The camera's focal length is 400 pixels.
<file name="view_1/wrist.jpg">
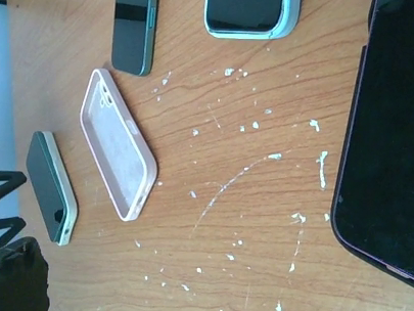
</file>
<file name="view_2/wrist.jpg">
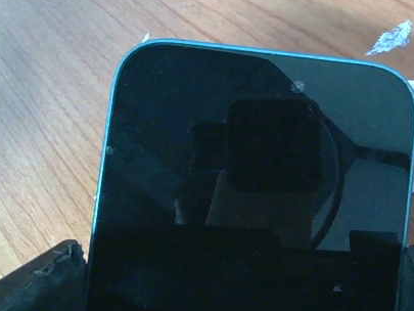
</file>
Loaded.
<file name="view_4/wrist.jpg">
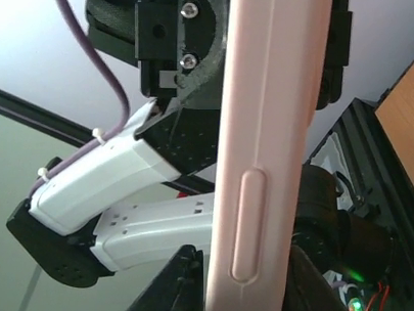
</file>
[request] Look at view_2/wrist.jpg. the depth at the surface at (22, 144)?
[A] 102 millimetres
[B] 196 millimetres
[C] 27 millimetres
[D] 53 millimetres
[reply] B
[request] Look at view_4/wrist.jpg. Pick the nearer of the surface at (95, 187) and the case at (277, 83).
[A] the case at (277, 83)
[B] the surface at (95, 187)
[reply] A
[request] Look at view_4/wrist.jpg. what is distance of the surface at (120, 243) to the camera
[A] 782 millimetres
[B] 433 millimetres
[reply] B
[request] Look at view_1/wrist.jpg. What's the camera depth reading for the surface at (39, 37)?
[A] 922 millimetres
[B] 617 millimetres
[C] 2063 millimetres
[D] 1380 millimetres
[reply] B
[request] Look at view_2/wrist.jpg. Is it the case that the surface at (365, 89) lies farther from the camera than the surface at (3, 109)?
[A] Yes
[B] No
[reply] B
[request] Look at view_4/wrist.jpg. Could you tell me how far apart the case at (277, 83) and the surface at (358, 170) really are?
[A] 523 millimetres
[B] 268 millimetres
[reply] A
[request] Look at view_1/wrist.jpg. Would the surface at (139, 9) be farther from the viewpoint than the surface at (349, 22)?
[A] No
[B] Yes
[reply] B
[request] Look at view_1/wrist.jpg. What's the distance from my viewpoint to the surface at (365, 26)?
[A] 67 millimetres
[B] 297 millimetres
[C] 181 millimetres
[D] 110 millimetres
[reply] C
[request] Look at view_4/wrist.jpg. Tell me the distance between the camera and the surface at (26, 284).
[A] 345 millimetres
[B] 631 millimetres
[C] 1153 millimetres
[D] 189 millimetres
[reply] C
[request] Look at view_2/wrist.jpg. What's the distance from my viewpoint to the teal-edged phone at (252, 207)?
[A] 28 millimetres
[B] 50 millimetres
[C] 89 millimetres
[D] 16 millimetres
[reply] C
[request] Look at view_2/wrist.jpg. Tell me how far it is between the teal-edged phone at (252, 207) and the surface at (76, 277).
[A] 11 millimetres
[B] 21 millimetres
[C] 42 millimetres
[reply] C
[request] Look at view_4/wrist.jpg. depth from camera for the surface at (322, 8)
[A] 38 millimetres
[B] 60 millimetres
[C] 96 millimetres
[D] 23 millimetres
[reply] B
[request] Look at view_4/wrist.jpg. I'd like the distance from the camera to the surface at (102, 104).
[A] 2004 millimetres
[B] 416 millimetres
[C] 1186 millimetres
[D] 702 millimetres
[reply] D
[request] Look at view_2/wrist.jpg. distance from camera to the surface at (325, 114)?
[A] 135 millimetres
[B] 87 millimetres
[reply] B
